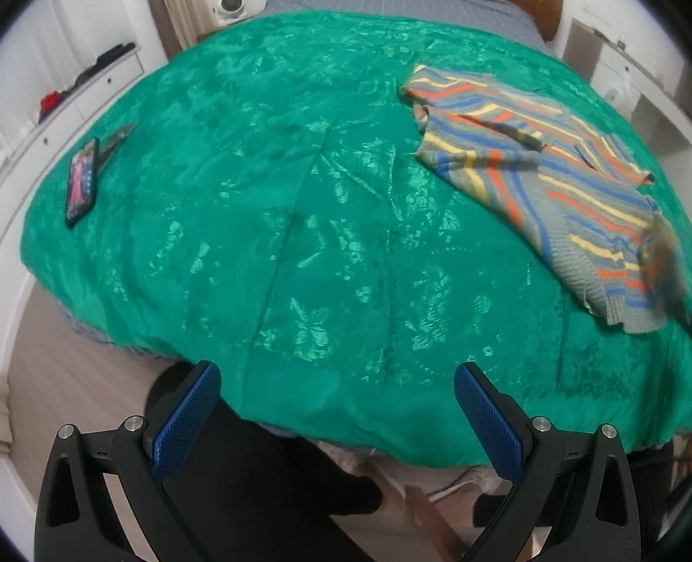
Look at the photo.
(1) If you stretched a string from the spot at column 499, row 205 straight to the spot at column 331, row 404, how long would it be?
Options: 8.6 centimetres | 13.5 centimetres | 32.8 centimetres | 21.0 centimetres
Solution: 21.0 centimetres
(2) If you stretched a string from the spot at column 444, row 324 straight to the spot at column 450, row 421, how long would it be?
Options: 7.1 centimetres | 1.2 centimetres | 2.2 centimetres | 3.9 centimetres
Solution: 7.1 centimetres
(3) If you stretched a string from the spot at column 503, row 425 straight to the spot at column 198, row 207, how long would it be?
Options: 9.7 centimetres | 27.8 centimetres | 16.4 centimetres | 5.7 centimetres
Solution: 27.8 centimetres
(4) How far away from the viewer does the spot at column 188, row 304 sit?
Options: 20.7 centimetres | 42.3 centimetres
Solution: 20.7 centimetres
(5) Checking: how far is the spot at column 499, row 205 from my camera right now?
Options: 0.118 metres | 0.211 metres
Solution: 0.211 metres
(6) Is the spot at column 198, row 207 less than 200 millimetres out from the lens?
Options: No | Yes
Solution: No
